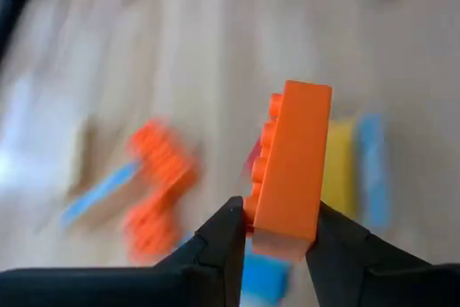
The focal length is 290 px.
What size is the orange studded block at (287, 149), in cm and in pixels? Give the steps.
Real size ≈ 6.8 cm
Opposite edges: (275, 255), (296, 82)
Size in pixels = √((296 − 275)² + (255 − 82)²) = 174 px
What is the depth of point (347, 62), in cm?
23.2
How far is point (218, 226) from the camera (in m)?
0.079
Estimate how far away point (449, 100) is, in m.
0.196
